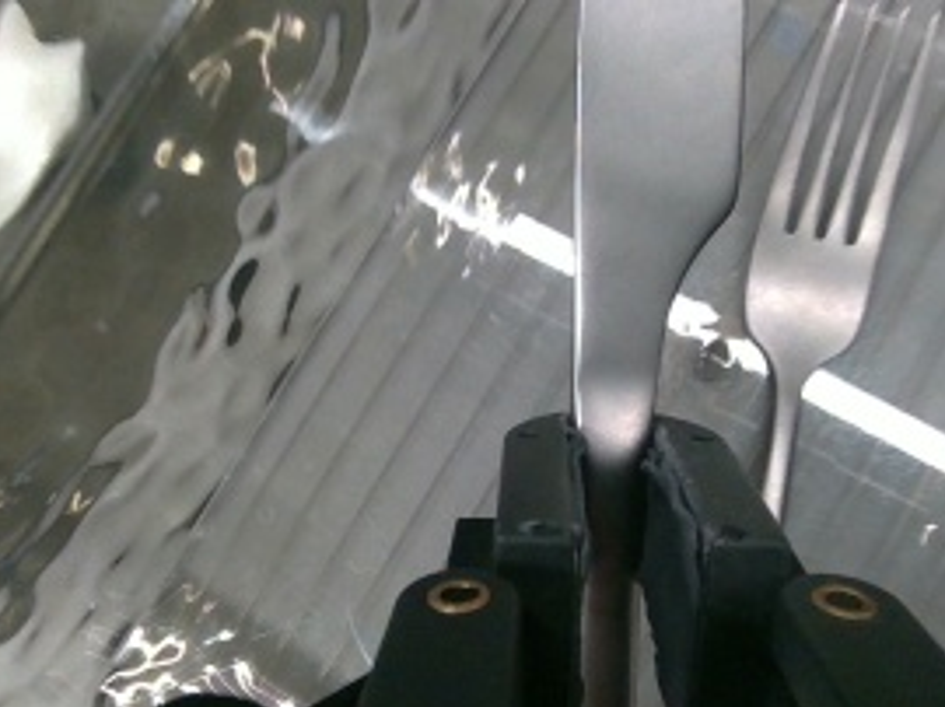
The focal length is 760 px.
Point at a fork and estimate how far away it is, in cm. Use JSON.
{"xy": [817, 243], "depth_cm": 14.7}
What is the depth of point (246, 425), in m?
0.153
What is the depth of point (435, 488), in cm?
15.3
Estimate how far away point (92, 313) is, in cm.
10.6
